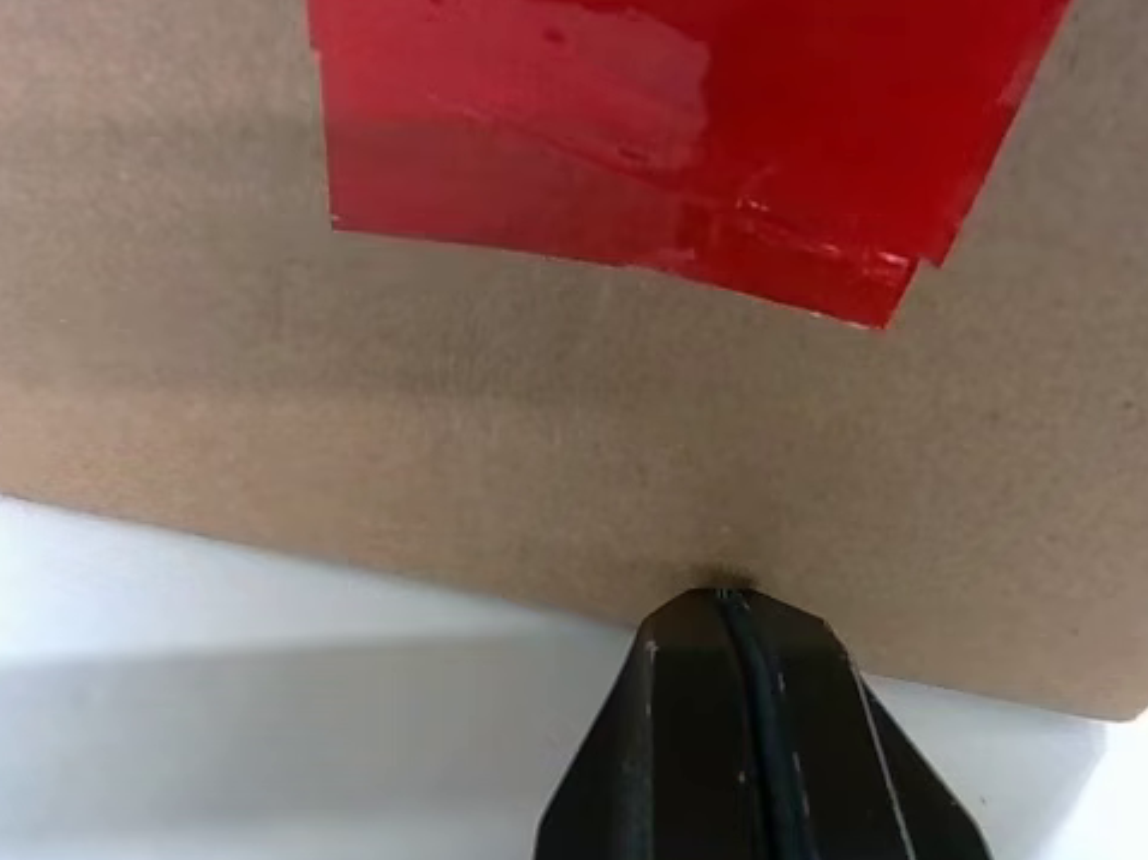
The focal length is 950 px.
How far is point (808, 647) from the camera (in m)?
0.076
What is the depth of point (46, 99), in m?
0.065
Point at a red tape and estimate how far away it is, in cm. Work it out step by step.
Location: (678, 116)
Edges: (327, 156), (995, 156)
Apparent size = 995 - 327 = 668 px
Physical size ≈ 4.4 cm
Depth = focal length * physical size / apparent size = 950 * 4.4 / 668 = 6.3 cm
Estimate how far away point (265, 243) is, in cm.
7.1
